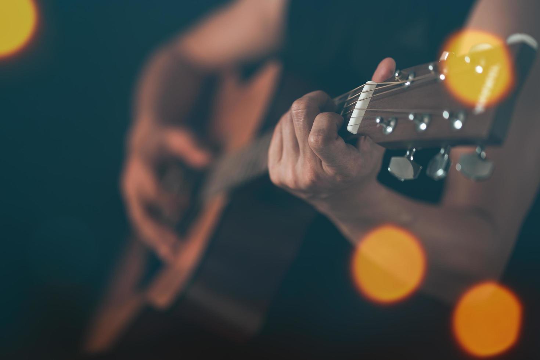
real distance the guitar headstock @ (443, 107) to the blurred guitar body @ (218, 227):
405mm.
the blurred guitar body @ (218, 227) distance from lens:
715mm.
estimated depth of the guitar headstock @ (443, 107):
367mm.
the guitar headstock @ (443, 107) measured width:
78mm.
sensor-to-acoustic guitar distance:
720mm.
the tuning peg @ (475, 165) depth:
350mm.
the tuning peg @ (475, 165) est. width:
21mm.
